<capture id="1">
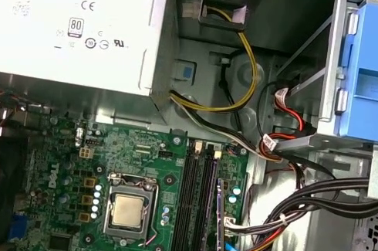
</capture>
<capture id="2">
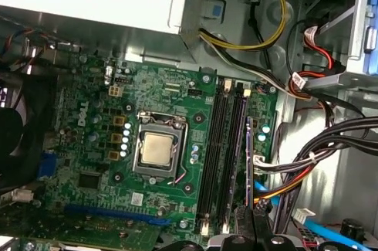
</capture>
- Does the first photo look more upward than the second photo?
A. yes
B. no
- A.
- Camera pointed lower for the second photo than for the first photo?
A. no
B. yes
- B.
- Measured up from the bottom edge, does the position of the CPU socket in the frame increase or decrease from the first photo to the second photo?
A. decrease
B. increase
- B.
